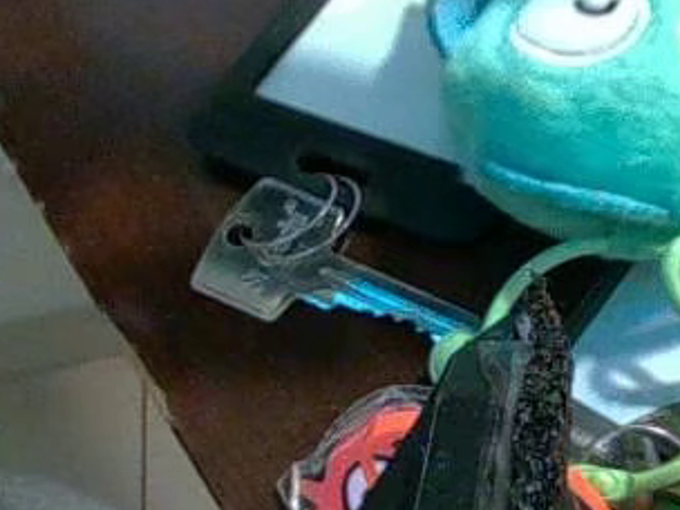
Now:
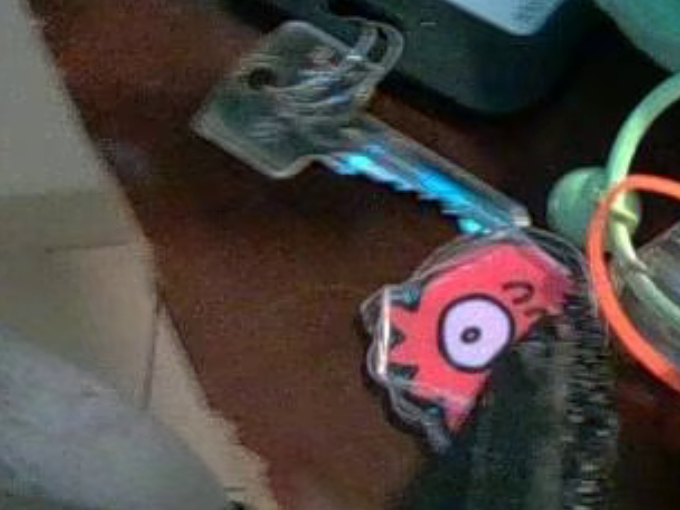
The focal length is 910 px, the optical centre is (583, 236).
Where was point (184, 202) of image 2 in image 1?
[189, 352]
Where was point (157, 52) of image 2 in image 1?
[149, 220]
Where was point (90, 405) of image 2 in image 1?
out of view
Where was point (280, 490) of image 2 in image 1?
out of view
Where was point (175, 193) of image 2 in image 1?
[180, 345]
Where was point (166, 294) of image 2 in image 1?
[183, 435]
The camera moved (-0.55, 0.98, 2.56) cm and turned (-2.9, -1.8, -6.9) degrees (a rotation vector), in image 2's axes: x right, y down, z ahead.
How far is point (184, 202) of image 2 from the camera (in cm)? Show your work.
In image 1: (189, 352)
Lens distortion: small
Corrected for the turn = (189, 352) rotated by (2.9, 1.8, 6.9) degrees = (216, 259)
Parallax in y = 259 - 202 = 57 px
Pixels from centre = 259 - 236 = 23 px
Depth = (focal length · move down - pixels from centre · move ahead) / parallax = (910 · 0.98 - 23 · 2.56) / 57 = (891.8 - 58.88) / 57 = 832.92 / 57 = 14.6 cm
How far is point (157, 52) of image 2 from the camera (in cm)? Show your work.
In image 1: (149, 220)
Lens distortion: small
Corrected for the turn = (149, 220) rotated by (2.9, 1.8, 6.9) degrees = (190, 125)
Parallax in y = 125 - 52 = 73 px
Pixels from centre = 125 - 236 = -111 px
Depth = (focal length · move down - pixels from centre · move ahead) / parallax = (910 · 0.98 - (-111) · 2.56) / 73 = (891.8 - (-284.16)) / 73 = 1175.96 / 73 = 16.1 cm
